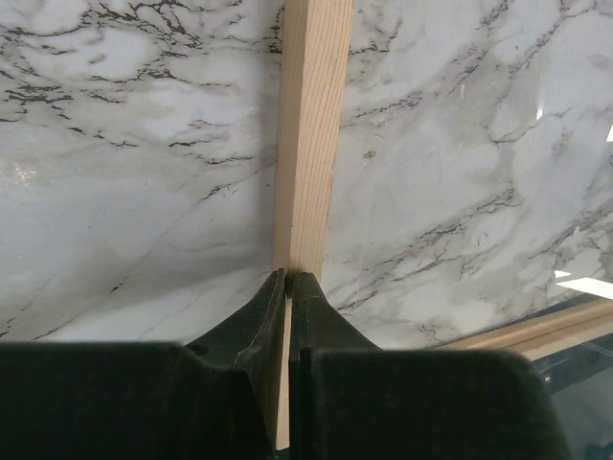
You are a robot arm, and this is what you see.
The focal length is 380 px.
Looking at this photo, what's the depth of the spot at (152, 192)? Give it in centimetres. 13.1
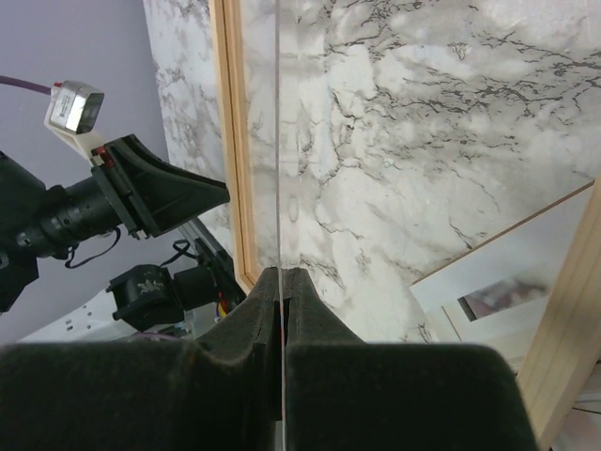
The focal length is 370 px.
Looking at this photo, what's the depth of the spot at (408, 196)? Give it in centimetres. 20.2
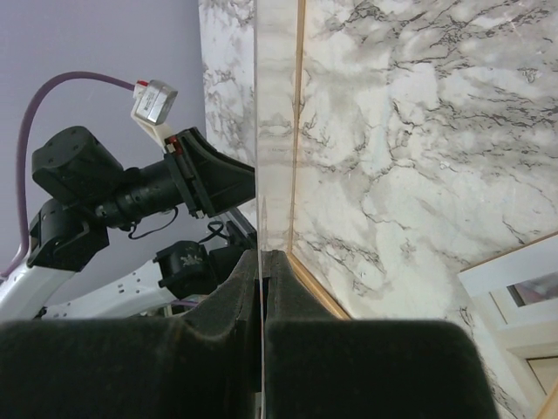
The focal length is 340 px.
Looking at this photo, what's the depth of the spot at (8, 99)? Give it in centimetres. 59.6
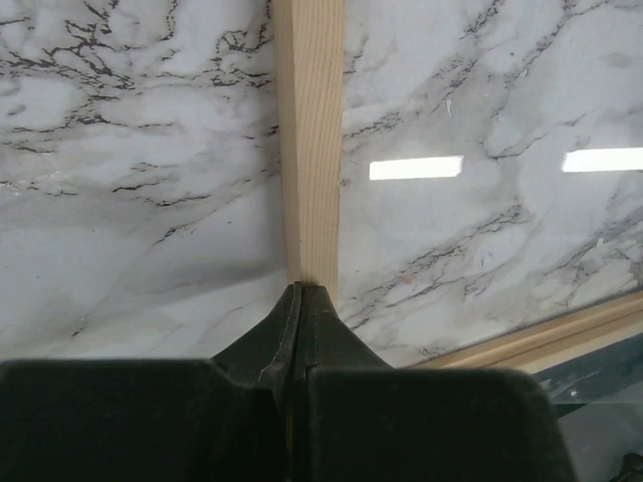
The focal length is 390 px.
Looking at this photo, what's the depth of the spot at (370, 98)? Give it in centimetres. 14.0
